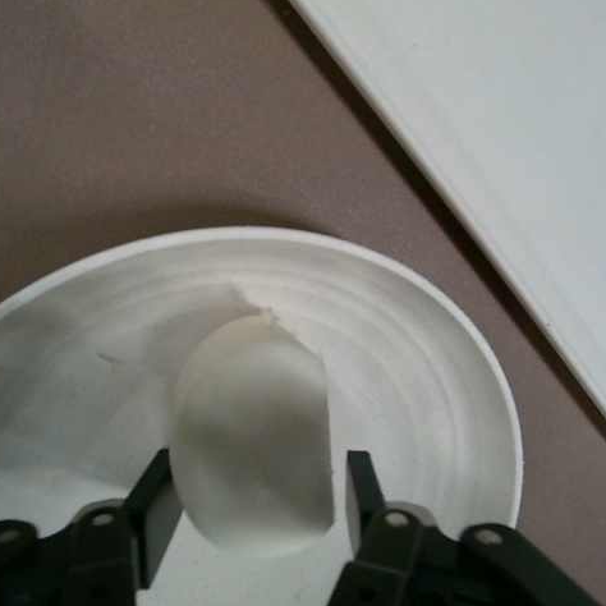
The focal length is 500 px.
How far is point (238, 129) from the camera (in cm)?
14.3
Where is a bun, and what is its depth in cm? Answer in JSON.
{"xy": [251, 449], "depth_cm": 12.6}
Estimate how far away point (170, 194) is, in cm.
14.2
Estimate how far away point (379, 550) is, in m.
0.10
